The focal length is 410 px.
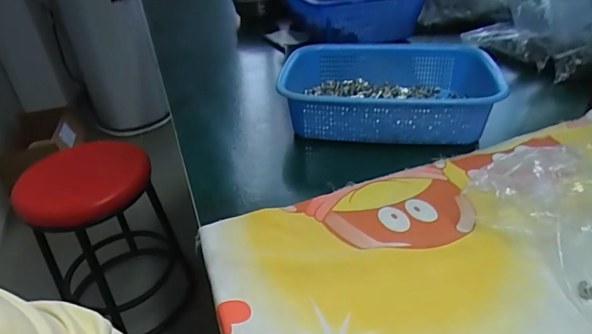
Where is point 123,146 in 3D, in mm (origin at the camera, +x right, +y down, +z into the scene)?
(-548, -66, 1317)

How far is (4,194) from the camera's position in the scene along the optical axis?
187.6 centimetres

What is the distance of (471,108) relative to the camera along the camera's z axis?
47.7cm

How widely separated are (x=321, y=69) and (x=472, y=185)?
0.335 metres

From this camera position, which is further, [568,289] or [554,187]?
[554,187]

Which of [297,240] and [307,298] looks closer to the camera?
[307,298]

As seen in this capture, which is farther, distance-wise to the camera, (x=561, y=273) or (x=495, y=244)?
(x=495, y=244)

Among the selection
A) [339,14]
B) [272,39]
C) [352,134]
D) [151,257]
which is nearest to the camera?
[352,134]

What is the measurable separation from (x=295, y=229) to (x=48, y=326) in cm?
22.2

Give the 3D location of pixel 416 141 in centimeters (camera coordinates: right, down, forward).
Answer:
(15.5, -3.3, 53.1)

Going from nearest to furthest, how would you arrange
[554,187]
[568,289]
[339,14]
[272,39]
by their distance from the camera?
[568,289]
[554,187]
[339,14]
[272,39]

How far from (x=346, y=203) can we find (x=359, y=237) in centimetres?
5.2

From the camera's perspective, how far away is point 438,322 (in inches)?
12.43

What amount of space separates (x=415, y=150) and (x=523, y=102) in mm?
383

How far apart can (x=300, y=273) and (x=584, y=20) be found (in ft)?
2.104

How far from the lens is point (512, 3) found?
690 millimetres

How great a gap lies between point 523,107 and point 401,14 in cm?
28.6

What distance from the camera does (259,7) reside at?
1.021 meters

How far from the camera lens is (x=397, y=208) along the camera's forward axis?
1.409 feet

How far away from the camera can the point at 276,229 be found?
415 mm

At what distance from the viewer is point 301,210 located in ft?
1.442

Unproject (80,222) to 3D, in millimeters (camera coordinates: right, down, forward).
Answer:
(-517, 132, 994)

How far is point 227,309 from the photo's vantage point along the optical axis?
34.3cm
